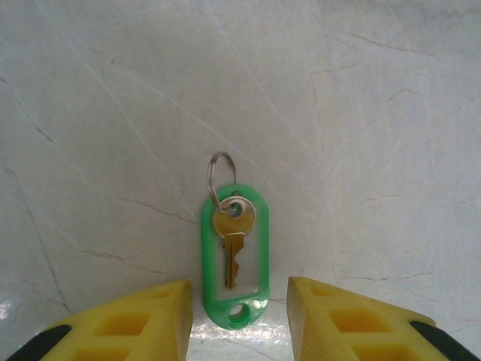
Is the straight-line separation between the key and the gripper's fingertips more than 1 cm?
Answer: yes
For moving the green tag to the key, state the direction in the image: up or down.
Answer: up
